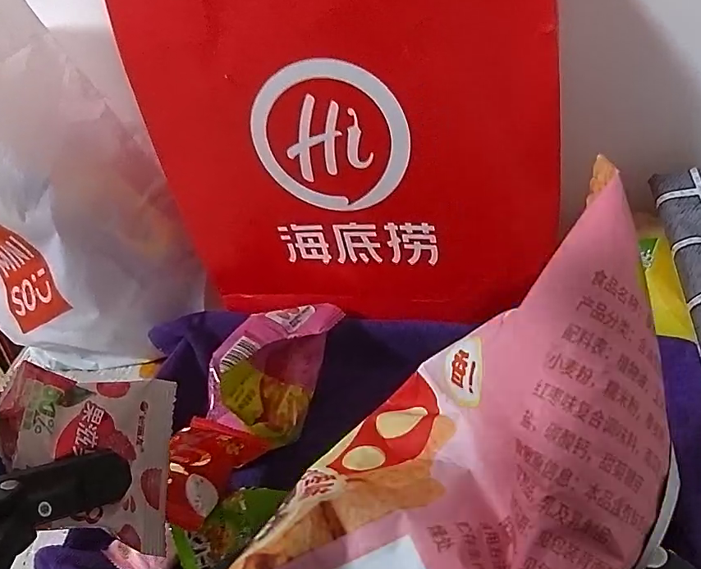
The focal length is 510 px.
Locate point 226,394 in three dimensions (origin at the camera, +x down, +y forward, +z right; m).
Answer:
(0.051, 0.235, -0.061)

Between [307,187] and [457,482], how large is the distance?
0.726 ft

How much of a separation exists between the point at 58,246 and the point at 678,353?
1.268ft

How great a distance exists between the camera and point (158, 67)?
24.2 cm

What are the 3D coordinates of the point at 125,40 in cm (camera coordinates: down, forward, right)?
(-13.3, 23.5, -12.9)

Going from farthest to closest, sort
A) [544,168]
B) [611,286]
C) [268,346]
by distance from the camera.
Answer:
[268,346] → [544,168] → [611,286]

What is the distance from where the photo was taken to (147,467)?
0.558 ft

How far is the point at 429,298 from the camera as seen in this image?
11.43 inches

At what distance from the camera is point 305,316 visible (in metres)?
0.29

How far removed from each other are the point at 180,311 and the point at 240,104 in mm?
175

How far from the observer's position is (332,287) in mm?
311

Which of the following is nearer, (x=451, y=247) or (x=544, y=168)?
(x=544, y=168)

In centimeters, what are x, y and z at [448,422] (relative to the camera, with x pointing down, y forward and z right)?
(2.1, 7.5, 1.5)

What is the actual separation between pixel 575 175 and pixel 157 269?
0.995 ft

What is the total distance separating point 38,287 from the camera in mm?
333

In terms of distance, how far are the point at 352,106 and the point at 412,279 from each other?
106mm

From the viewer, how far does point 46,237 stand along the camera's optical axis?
0.974 feet

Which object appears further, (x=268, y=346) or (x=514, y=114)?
(x=268, y=346)

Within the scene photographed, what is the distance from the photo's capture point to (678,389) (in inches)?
8.57

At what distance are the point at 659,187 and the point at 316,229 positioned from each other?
0.714 ft

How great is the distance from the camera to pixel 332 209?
0.27 metres

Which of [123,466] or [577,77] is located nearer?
[123,466]

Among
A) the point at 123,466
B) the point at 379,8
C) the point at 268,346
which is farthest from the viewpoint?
the point at 268,346
